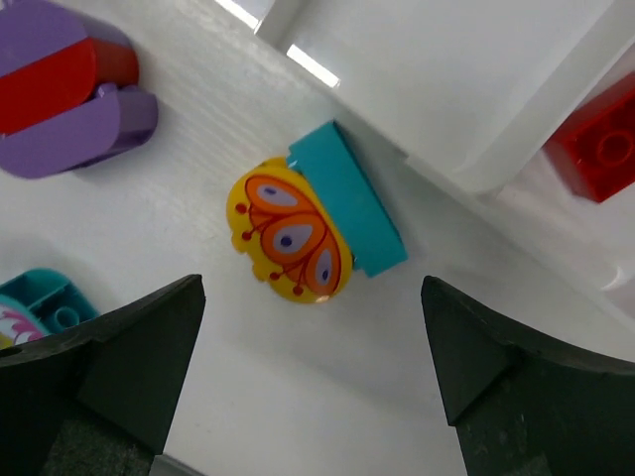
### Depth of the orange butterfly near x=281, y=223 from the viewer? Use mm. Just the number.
157

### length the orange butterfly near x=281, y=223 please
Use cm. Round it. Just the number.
6

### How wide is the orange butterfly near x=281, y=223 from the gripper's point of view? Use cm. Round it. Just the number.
4

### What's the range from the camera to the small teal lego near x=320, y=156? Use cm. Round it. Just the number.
15

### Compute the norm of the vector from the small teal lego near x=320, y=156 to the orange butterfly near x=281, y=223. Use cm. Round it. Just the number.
3

